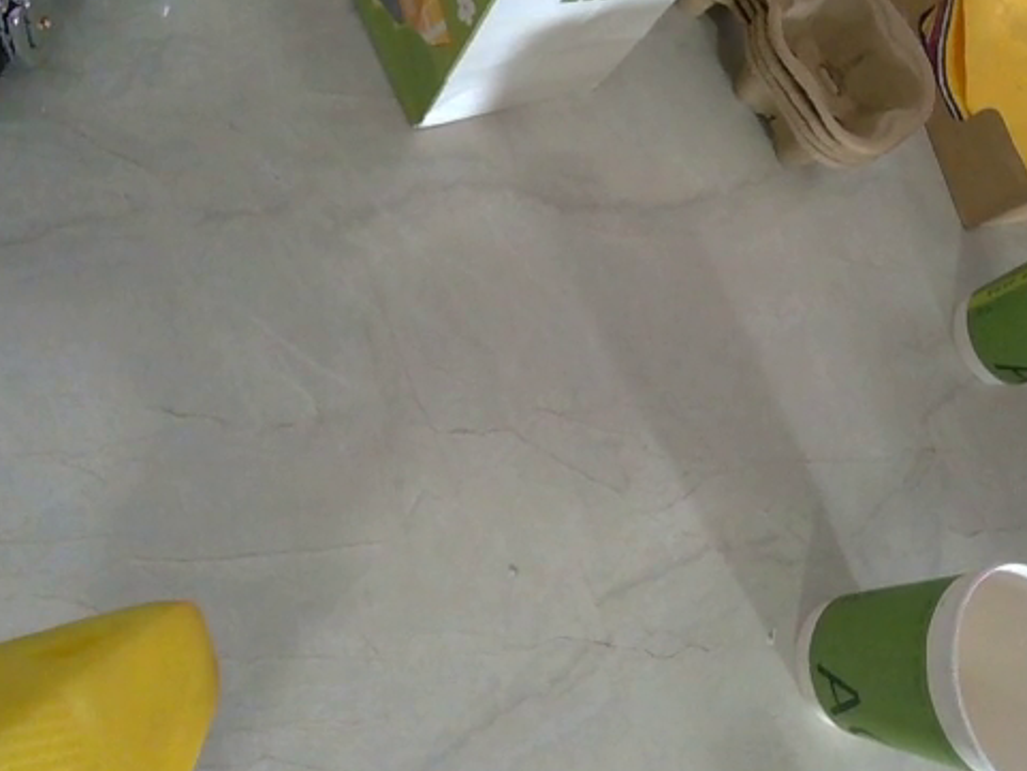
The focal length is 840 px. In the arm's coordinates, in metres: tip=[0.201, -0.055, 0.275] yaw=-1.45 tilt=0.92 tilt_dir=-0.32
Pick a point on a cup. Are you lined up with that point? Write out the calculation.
Cup: pixel (927, 667)
Where the gripper would land if lowered vertically: (284, 639)
Error right in the picture ≈ 0.223 m
Error up in the picture ≈ -0.012 m
Picture right, in the arm's axes = (cos(yaw), sin(yaw)) = (cos(-1.45), sin(-1.45)) = (0.121, -0.993)
Picture up, in the arm's axes = (-sin(yaw), cos(yaw)) = (0.993, 0.121)
Move = error right * picture right + error up * picture up = 0.223 * (0.121, -0.993) + (-0.012) * (0.993, 0.121) = (0.015, -0.223) m
New position = tip + move = (0.201, -0.055) + (0.015, -0.223) = (0.216, -0.278) m
Distance to move = sqrt(0.015^2 + (-0.223)^2) = 0.224 m
Lined up (within 0.02 m)? 0.224 >= 0.02, so no
